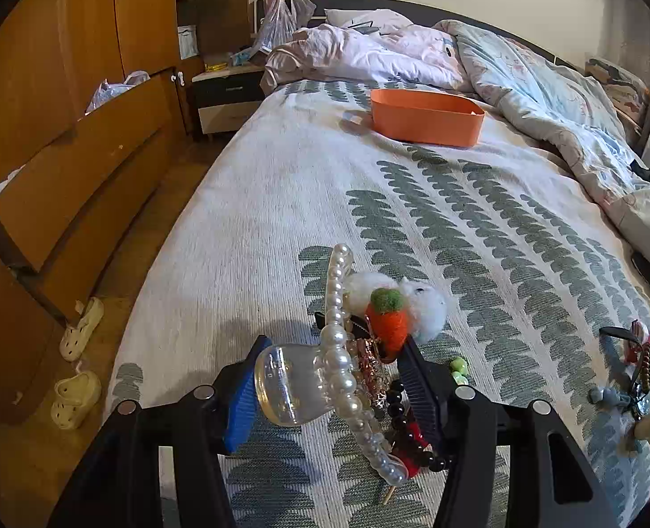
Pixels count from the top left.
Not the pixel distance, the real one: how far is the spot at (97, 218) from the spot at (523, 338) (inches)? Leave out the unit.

38.7

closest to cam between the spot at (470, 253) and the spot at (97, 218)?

spot at (470, 253)

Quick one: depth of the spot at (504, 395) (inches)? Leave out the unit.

5.9

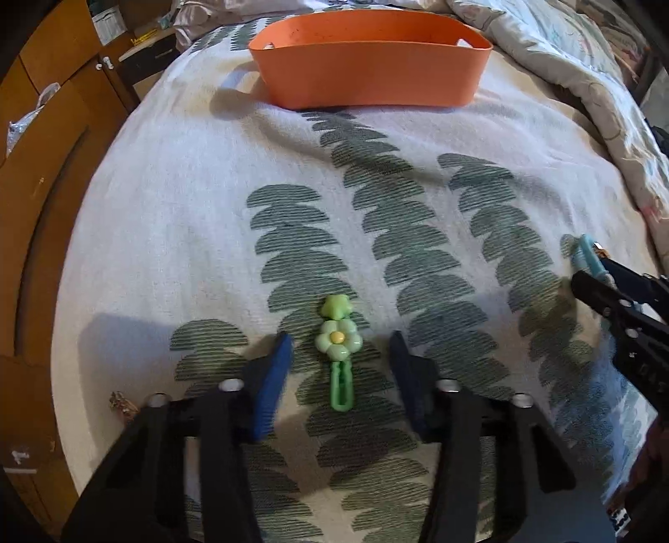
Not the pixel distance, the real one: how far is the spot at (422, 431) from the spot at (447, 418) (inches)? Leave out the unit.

0.3

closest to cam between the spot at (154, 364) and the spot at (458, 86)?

spot at (154, 364)

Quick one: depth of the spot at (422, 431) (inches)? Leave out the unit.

2.5

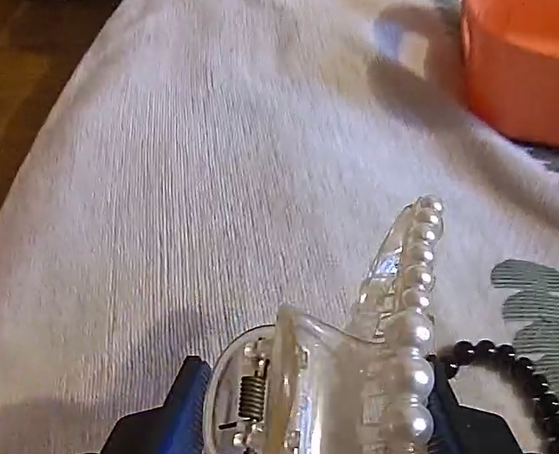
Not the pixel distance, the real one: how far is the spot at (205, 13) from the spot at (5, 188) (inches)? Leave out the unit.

26.1

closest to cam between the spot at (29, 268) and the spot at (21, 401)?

spot at (21, 401)

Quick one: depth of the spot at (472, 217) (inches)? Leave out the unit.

9.5

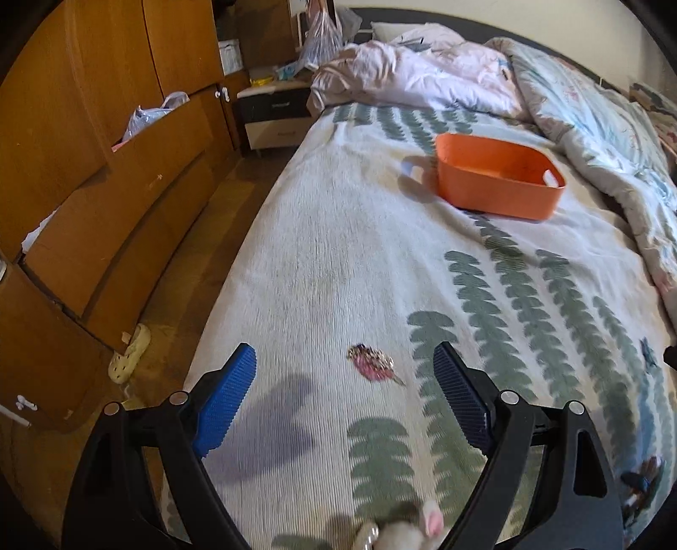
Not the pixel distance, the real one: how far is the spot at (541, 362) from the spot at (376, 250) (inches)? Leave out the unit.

8.2

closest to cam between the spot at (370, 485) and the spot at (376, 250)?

spot at (370, 485)

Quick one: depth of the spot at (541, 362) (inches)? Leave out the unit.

7.2

